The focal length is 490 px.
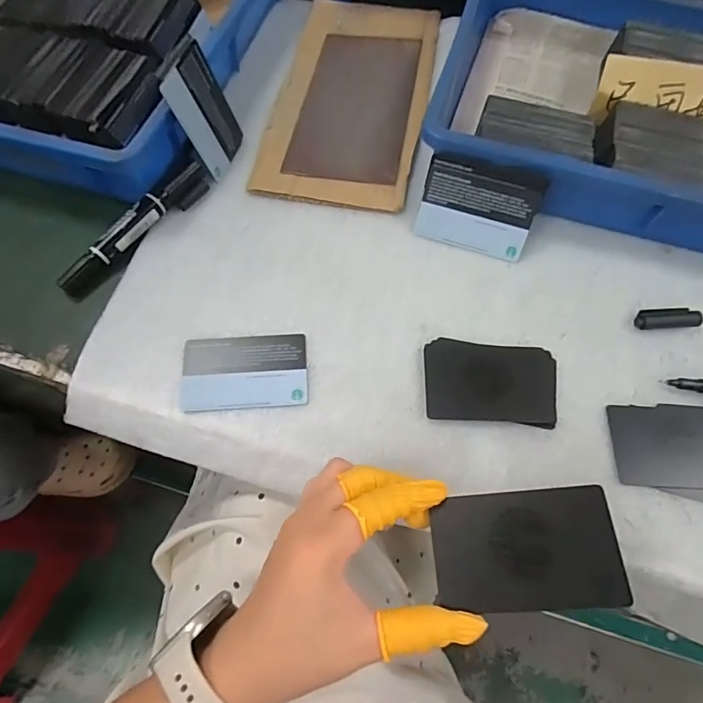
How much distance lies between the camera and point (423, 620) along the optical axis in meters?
0.225

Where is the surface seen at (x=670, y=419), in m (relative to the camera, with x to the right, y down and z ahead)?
(0.216, 0.046, 0.332)

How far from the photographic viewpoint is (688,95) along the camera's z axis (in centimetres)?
37.8

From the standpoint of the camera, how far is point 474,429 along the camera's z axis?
329mm

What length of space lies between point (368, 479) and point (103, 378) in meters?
0.206

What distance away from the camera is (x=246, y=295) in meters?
0.367

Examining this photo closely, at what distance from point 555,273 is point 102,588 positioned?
1.001 m

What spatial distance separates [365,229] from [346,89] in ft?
0.534

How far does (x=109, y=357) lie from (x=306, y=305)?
14.3 centimetres

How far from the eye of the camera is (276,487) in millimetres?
321

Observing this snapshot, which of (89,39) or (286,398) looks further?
(89,39)

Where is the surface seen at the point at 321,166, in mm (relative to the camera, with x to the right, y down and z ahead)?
(-26, -157, 415)

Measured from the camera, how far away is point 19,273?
1.211 feet

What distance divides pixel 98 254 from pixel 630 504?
16.01 inches

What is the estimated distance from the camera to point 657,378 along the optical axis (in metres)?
0.345

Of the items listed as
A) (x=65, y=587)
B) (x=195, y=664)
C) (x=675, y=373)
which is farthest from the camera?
(x=65, y=587)

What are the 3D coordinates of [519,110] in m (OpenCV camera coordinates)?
(0.131, -0.187, 0.380)

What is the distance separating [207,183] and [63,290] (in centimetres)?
14.1

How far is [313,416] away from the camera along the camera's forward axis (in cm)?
33.0

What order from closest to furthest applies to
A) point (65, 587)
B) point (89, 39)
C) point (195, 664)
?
point (195, 664) < point (89, 39) < point (65, 587)

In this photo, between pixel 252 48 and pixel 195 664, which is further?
pixel 252 48

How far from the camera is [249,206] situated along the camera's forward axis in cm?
40.3

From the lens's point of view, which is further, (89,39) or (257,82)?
(257,82)
